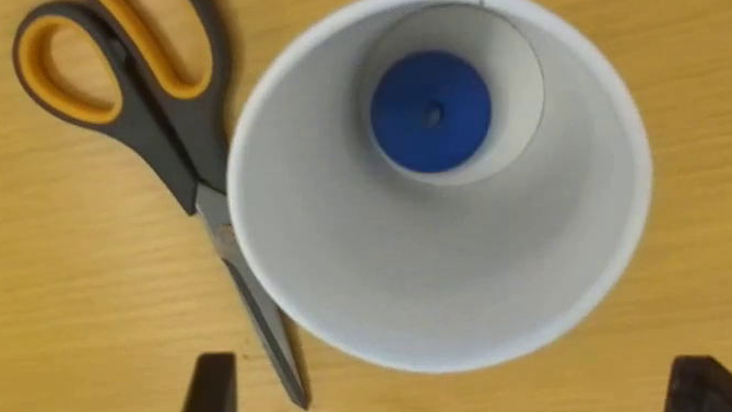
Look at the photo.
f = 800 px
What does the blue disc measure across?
4.0 cm

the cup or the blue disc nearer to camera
the cup

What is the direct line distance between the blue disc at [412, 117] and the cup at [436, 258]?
6.5 cm

